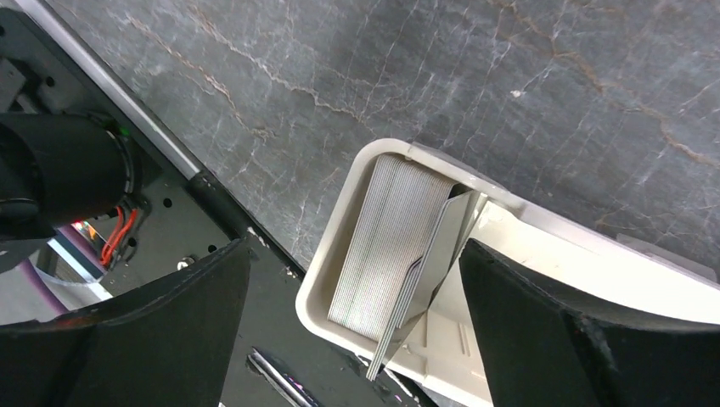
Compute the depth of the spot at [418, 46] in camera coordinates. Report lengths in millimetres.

195 mm.

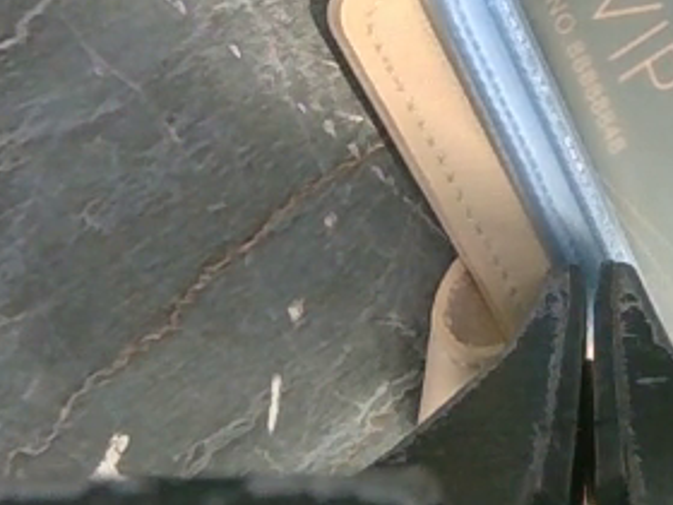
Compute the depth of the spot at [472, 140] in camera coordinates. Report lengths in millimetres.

138 mm.

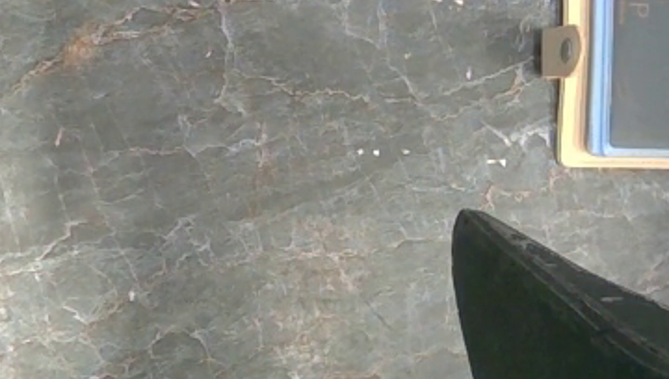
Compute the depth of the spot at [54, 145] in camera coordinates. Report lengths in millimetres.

317 mm.

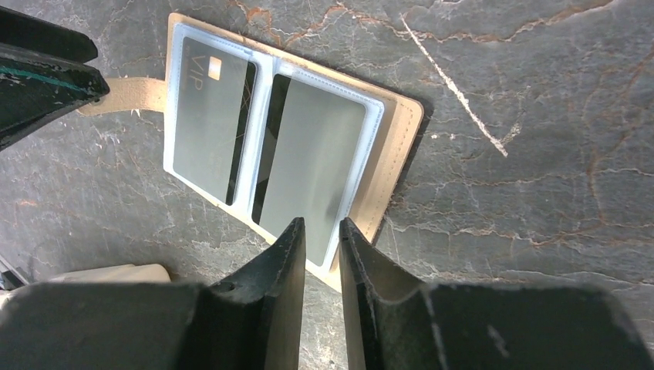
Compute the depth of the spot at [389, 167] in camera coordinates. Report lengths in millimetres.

149 mm.

